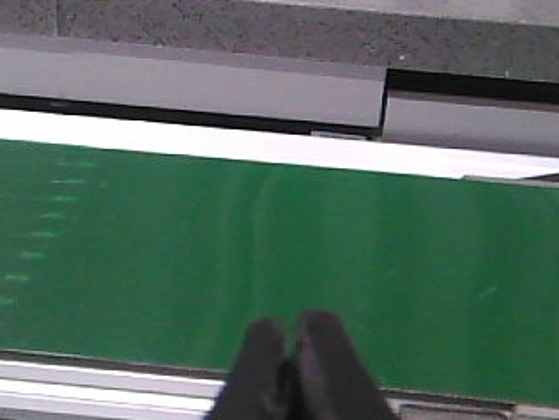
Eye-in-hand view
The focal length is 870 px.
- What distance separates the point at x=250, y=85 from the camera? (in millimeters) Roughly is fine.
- approximately 593 mm
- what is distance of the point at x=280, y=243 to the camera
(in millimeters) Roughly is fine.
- approximately 351 mm
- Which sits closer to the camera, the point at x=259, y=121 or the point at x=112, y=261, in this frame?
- the point at x=112, y=261
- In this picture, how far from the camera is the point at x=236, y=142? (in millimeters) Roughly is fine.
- approximately 587 mm
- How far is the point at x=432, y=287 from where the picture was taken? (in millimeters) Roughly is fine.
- approximately 330 mm
